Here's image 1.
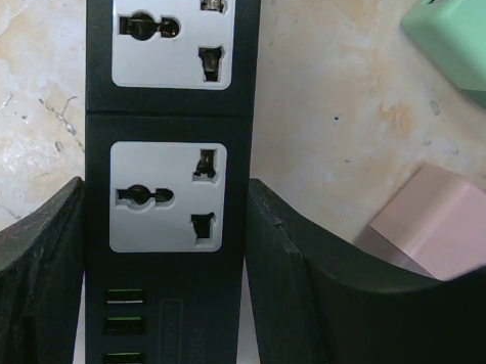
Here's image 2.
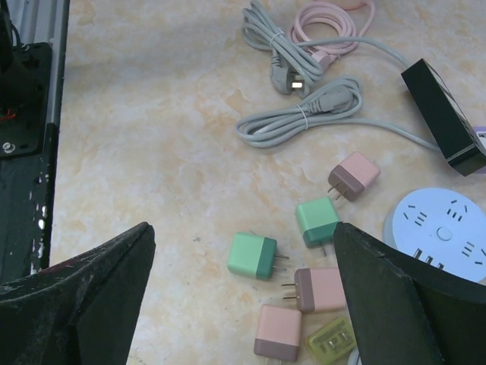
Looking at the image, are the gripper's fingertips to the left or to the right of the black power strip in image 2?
Left.
